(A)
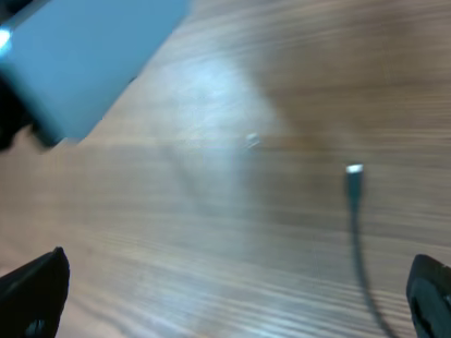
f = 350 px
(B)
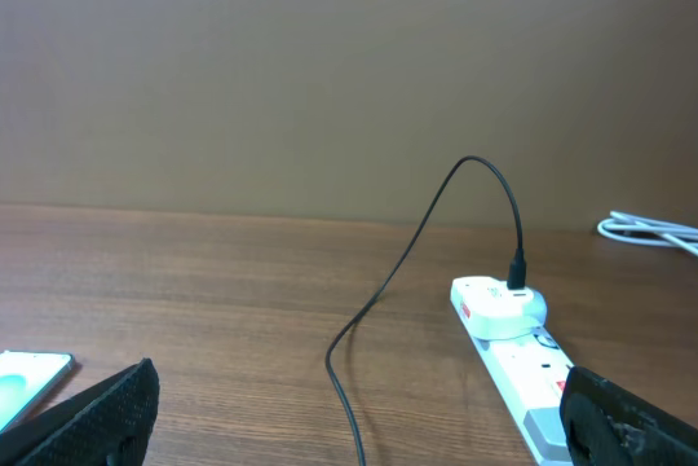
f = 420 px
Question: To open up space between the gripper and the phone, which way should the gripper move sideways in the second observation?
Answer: Right.

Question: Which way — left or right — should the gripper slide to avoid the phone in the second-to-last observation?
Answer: Right.

